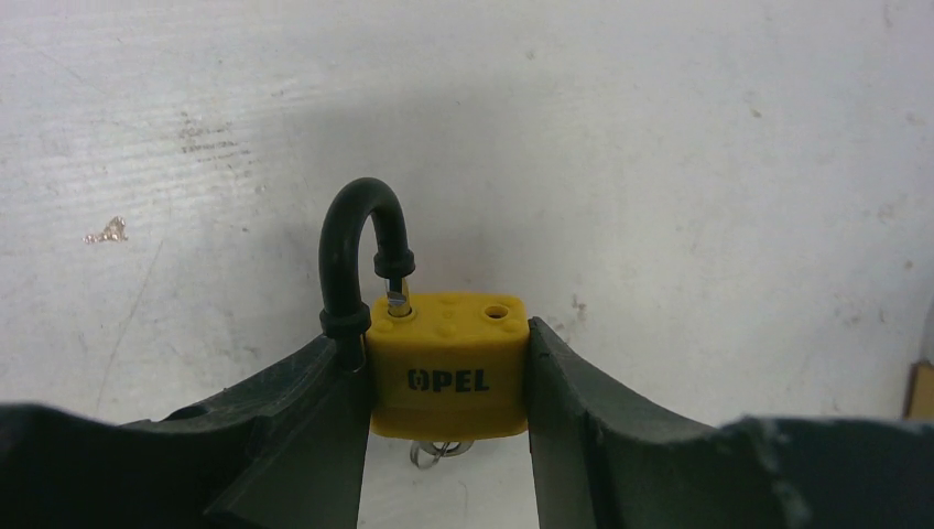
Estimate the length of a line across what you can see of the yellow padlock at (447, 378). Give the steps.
Actual size ≈ 4.0 cm
Opposite edges: (447, 293), (447, 441)
Size in pixels = 441 - 293 = 148 px
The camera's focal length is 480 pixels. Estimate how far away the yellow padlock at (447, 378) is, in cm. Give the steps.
Distance = focal length × actual size / size in pixels = 480 × 4.0 / 148 = 13.0 cm
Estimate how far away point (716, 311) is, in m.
0.21
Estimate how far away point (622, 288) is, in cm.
19.4
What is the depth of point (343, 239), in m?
0.10
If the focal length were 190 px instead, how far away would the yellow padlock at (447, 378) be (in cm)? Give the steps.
Distance = focal length × actual size / size in pixels = 190 × 4.0 / 148 = 5.1 cm
